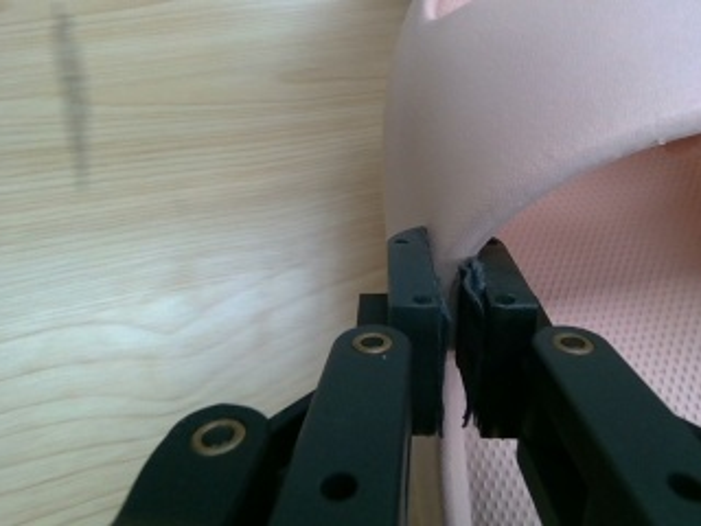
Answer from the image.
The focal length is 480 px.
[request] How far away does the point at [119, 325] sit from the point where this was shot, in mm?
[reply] about 185 millimeters
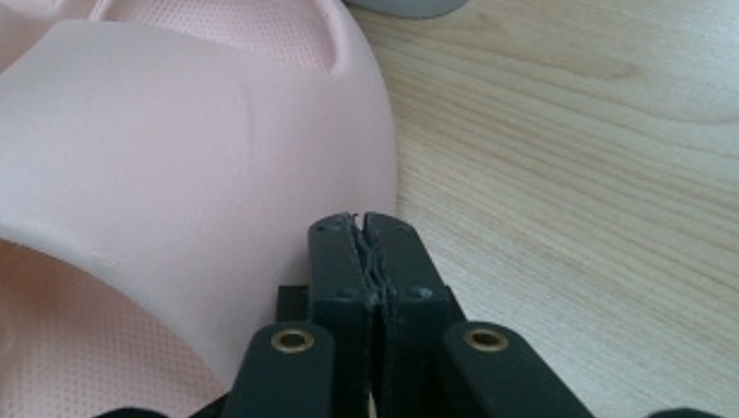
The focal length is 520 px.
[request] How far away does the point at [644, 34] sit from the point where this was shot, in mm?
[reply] about 180 millimeters
